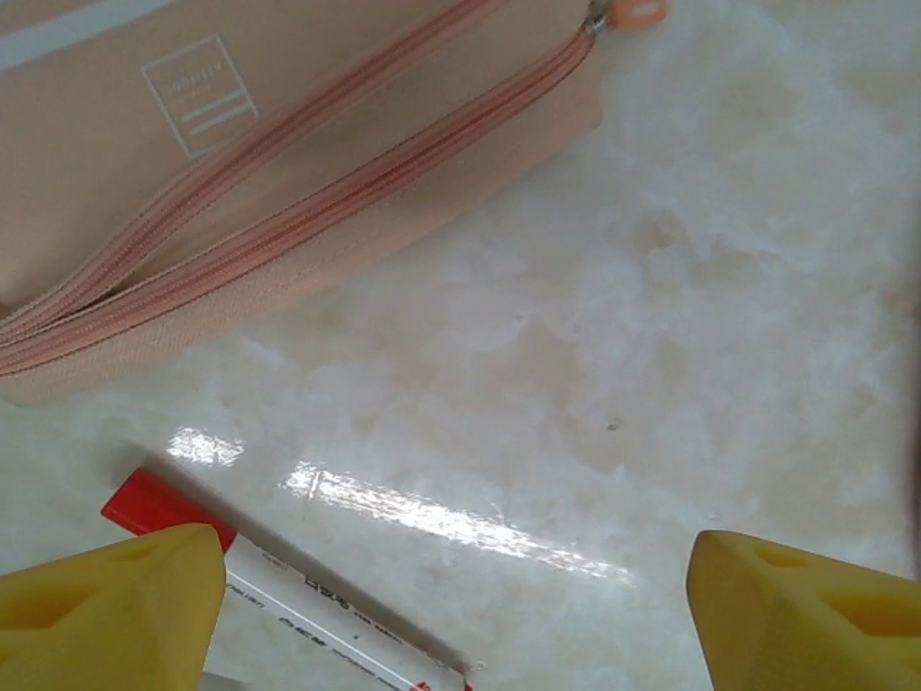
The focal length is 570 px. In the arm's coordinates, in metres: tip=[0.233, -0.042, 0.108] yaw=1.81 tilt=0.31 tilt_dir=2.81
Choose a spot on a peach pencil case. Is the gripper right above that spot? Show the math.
Peach pencil case: pixel (259, 159)
Going straight down, the gripper lands at: (405, 397)
Offset right in the image ≈ -0.038 m
Offset up in the image ≈ 0.071 m
Image right, in the arm's axes = (cos(yaw), sin(yaw)) = (cos(1.81), sin(1.81)) = (-0.237, 0.972)
Image up, in the arm's axes = (-sin(yaw), cos(yaw)) = (-0.972, -0.237)
Move = offset right × image right + offset up × image up = -0.038 × (-0.237, 0.972) + 0.071 × (-0.972, -0.237) = (-0.060, -0.054) m
Goal = tip + move = (0.233, -0.042) + (-0.060, -0.054) = (0.173, -0.096) m
Distance to move = √((-0.060)² + (-0.054)²) = 0.081 m
Lined up (within 0.02 m)? 0.081 ≥ 0.02, so no
